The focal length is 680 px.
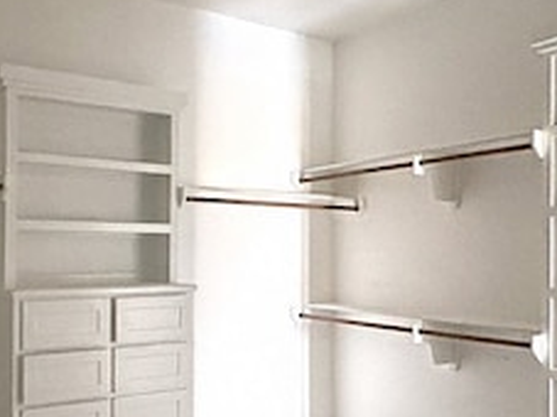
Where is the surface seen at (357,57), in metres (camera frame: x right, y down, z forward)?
(0.49, -0.90, 4.23)

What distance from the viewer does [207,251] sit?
383 cm

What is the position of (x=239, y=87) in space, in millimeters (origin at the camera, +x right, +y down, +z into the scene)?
(-218, -686, 4021)

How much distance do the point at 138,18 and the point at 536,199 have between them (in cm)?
222

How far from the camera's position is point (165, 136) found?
11.8 feet

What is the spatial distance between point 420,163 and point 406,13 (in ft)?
3.37

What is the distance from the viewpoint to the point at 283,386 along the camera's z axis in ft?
13.3

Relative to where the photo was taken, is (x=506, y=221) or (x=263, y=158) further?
(x=263, y=158)

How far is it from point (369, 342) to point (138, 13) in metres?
2.24

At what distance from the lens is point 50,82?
3.17m

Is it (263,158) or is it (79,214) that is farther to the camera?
(263,158)

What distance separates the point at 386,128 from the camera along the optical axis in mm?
3976

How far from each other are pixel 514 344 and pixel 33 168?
2.34m

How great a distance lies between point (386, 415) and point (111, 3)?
2.70 m

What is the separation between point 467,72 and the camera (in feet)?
11.5

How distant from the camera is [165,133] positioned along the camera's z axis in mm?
3588

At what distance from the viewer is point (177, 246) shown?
11.7ft

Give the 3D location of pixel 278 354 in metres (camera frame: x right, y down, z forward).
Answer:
(0.01, 0.89, 4.04)

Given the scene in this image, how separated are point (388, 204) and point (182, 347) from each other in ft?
4.75

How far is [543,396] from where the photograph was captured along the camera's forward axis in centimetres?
281
